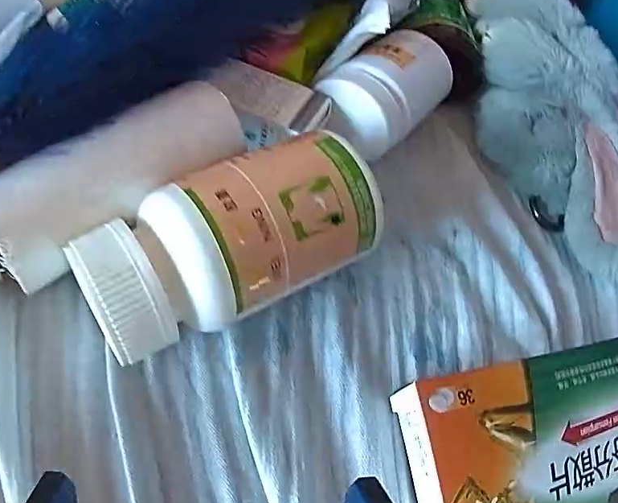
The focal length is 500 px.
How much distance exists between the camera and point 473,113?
0.904 ft

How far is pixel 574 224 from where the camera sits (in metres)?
0.229

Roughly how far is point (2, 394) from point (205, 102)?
0.131m

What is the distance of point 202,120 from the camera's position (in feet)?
0.582

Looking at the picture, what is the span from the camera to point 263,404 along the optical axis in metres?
0.161

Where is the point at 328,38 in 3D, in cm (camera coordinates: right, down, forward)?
(1.4, -10.6, 23.0)

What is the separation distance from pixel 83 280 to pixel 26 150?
5.6 cm

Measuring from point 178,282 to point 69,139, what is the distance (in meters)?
0.069

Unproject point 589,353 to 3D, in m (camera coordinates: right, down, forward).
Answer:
(0.126, 0.037, 0.191)

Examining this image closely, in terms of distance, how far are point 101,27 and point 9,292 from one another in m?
0.106

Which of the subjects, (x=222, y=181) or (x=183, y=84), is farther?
(x=183, y=84)

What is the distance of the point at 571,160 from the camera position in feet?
0.752

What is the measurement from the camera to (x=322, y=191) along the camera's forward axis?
161 millimetres

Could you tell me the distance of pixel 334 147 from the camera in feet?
0.556

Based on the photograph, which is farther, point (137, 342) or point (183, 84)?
point (183, 84)

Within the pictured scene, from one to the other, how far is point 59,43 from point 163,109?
47 millimetres

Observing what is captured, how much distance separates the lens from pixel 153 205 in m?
0.149

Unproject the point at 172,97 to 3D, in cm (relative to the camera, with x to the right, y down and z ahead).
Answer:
(-4.9, -6.1, 18.0)

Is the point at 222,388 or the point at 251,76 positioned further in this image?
the point at 251,76

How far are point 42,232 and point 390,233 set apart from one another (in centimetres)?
13.9

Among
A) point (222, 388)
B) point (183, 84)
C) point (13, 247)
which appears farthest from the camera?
point (183, 84)

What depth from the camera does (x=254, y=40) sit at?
8.33 inches

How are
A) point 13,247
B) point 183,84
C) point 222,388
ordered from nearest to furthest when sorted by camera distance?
point 13,247 < point 222,388 < point 183,84
